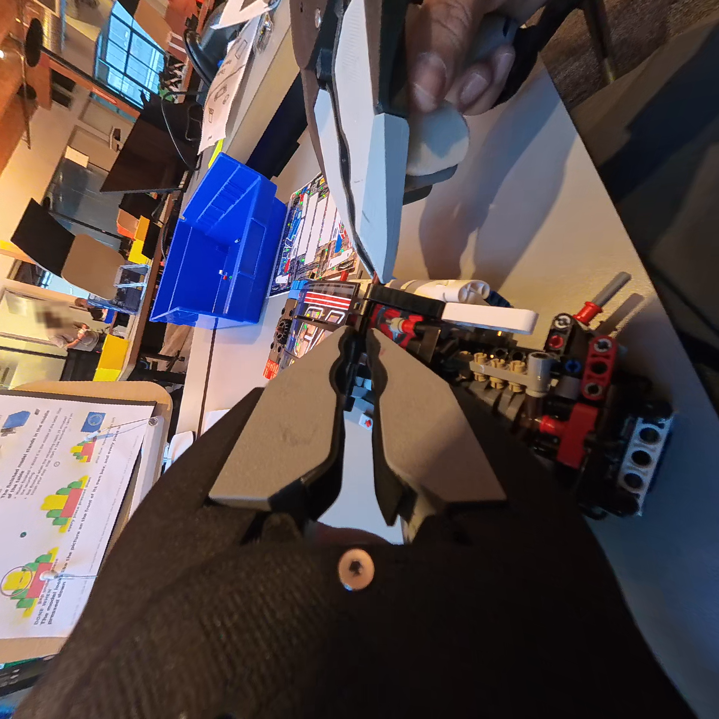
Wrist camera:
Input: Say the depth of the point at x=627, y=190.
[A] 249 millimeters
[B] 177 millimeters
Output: [B]
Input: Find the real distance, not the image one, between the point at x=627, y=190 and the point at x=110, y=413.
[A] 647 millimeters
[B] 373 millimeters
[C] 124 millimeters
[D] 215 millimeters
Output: [A]
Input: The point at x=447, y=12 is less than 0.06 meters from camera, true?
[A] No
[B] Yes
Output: [A]
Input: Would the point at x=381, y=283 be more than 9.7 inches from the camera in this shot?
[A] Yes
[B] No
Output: [B]
